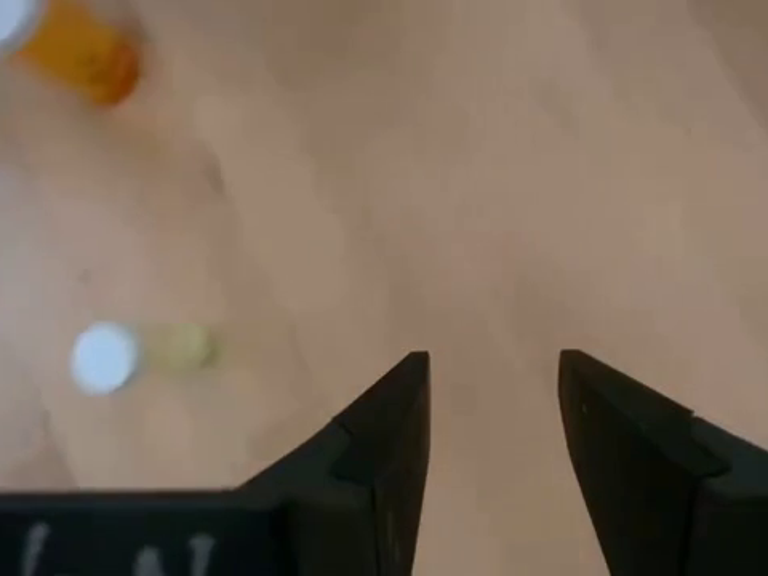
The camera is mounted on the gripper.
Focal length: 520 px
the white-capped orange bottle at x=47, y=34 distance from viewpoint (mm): 215
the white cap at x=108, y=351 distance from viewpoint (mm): 191
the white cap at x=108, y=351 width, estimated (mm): 25
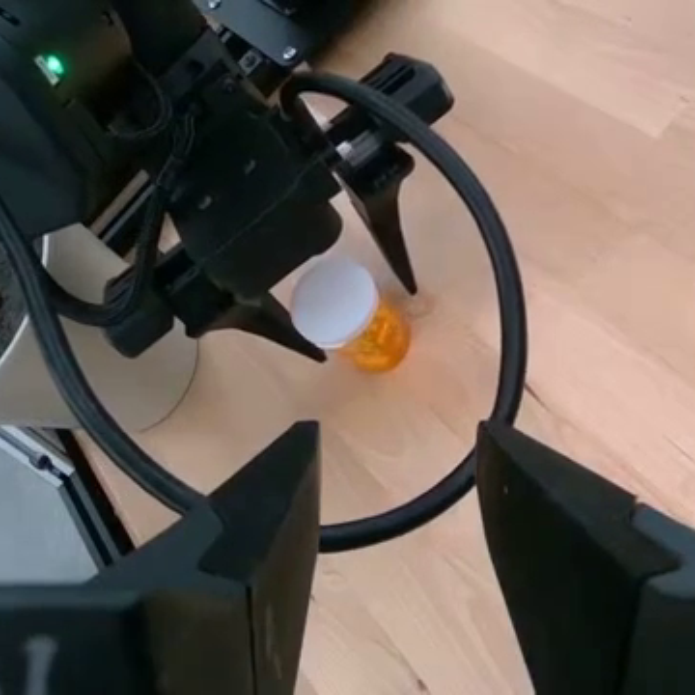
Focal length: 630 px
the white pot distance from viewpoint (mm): 375
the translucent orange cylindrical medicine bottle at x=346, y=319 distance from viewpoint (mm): 296
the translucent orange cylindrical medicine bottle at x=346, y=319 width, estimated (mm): 38
